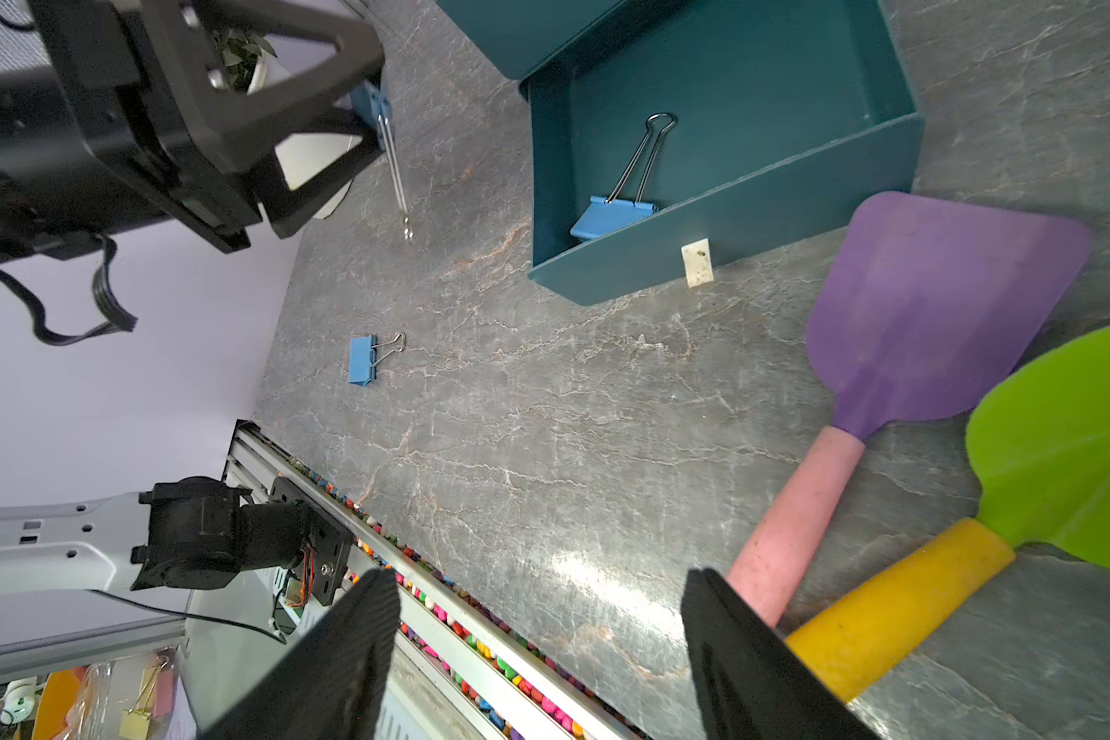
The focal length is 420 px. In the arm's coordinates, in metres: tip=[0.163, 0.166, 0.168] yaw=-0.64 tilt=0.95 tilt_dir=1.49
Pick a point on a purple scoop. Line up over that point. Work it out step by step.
Purple scoop: at (949, 279)
Going straight down, the gripper lands at: (722, 540)
Gap right in the image ≈ 0.106 m
Gap up in the image ≈ 0.102 m
Image right, in the arm's axes = (cos(yaw), sin(yaw)) = (cos(-0.64), sin(-0.64)) = (0.802, -0.597)
Image up, in the arm's axes = (-sin(yaw), cos(yaw)) = (0.597, 0.802)
Move = gap right · image right + gap up · image up = 0.106 · (0.802, -0.597) + 0.102 · (0.597, 0.802) = (0.146, 0.019) m
Target = tip + move = (0.163, 0.166) + (0.146, 0.019) = (0.309, 0.185) m
Distance to move = √(0.146² + 0.019²) = 0.147 m
Lined up before the move (within 0.02 m)? 0.147 ≥ 0.02, so no
